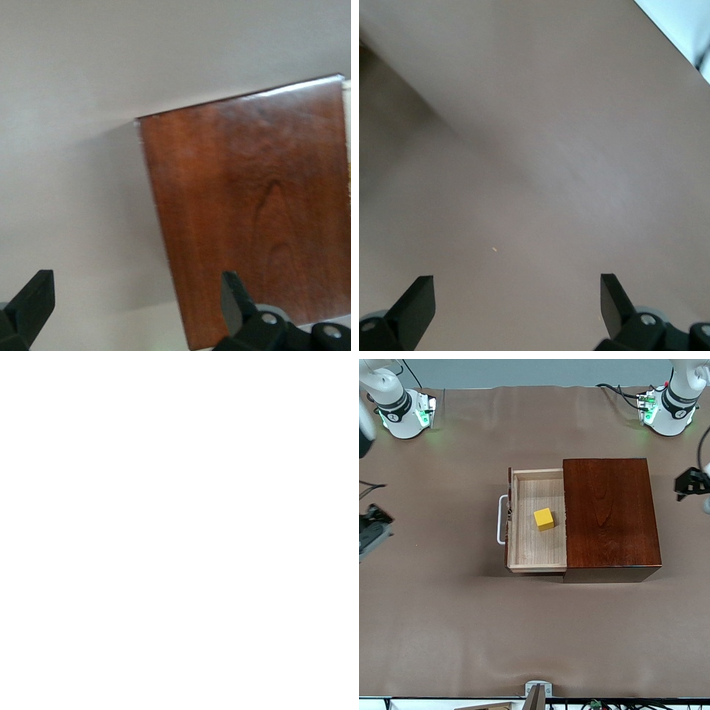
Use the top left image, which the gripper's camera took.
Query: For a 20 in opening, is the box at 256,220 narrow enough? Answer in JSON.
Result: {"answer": true}
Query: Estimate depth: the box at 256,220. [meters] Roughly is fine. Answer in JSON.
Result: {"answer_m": 0.38}
